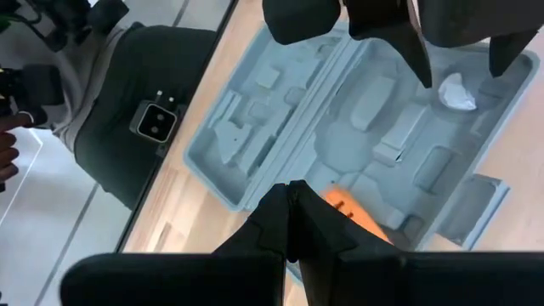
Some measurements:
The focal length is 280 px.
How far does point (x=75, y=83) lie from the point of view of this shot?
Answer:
70.7 centimeters
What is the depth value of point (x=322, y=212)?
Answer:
8.1 centimeters
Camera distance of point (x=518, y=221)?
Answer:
16.0 centimeters
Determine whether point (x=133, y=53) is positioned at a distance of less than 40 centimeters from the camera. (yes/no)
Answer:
No
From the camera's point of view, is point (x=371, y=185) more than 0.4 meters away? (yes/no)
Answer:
No
